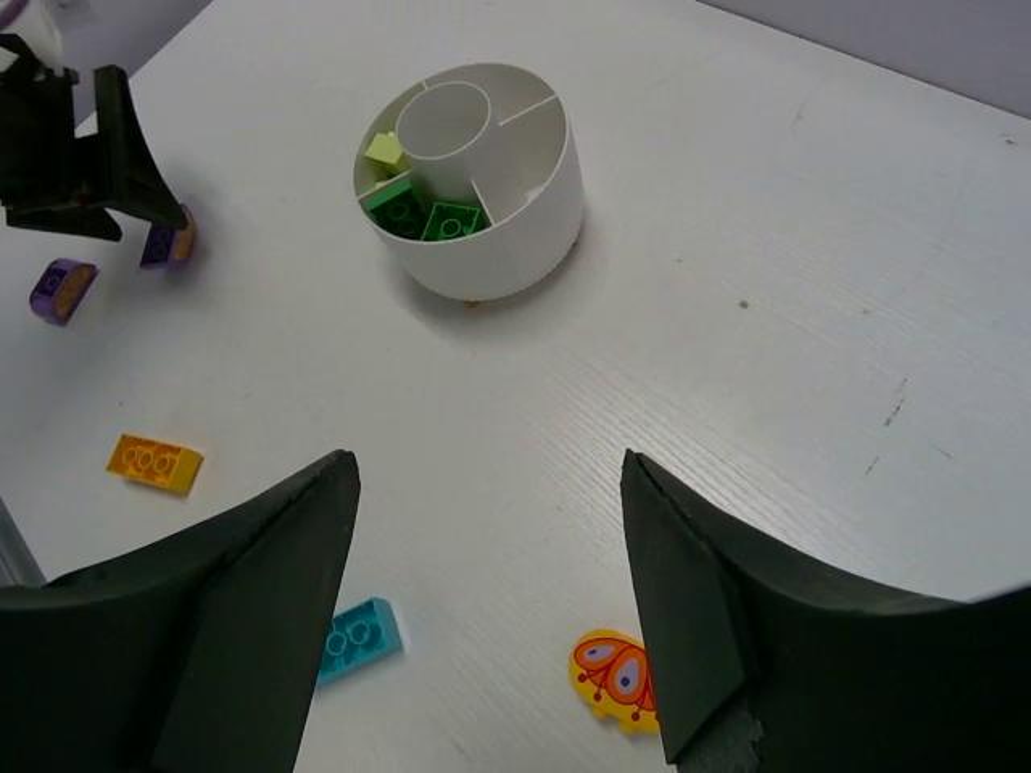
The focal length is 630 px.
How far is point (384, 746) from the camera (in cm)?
37.1
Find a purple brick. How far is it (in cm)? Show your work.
Position in the image: (66, 281)
Edge pixels: (43, 318), (77, 262)
Apparent size = sqrt((77 - 43)^2 + (318 - 262)^2) = 66 px
True size ≈ 6.0 cm
Depth = focal length * true size / apparent size = 630 * 6.0 / 66 = 57.3 cm
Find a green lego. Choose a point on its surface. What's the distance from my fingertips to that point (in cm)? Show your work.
Where the fingertips would meet: at (489, 466), depth ≈ 14.9 cm
Green lego: at (453, 221), depth ≈ 40.2 cm
Forward = object depth - fingertip depth = 40.2 - 14.9 = 25.3 cm
Right of the fingertips ≈ -3.4 cm
Down from the fingertips ≈ -12.8 cm
Distance = sqrt(forward^2 + right^2 + down^2) = sqrt(25.3^2 + (-3.4)^2 + (-12.8)^2) = 28.6 cm
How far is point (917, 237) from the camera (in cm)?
40.3
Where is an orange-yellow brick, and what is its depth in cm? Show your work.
Position in the image: (155, 462)
Edge pixels: (148, 483), (160, 443)
Apparent size = sqrt((160 - 148)^2 + (483 - 443)^2) = 42 px
True size ≈ 3.1 cm
Depth = focal length * true size / apparent size = 630 * 3.1 / 42 = 46.5 cm
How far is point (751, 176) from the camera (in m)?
0.452
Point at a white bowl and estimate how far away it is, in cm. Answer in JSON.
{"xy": [485, 136], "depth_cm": 37.7}
